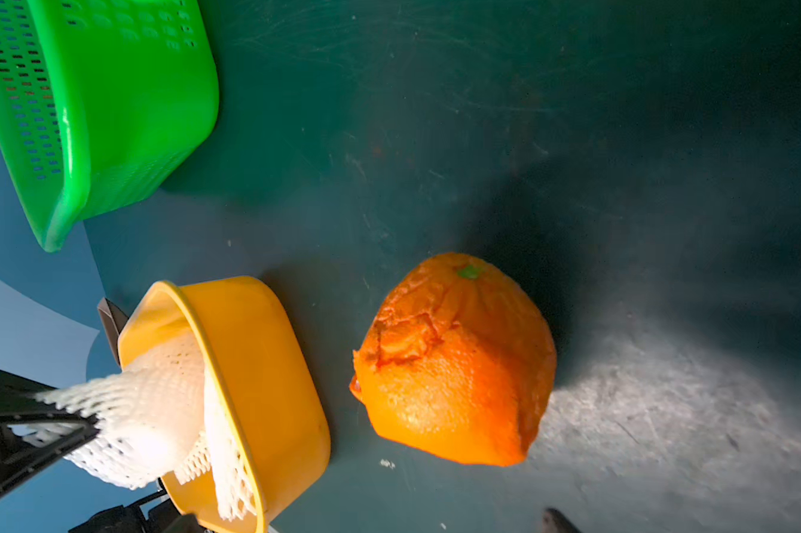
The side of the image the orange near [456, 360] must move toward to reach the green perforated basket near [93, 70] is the left.
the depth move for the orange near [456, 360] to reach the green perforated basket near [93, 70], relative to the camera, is farther
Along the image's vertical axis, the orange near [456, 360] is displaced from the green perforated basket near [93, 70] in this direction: down.
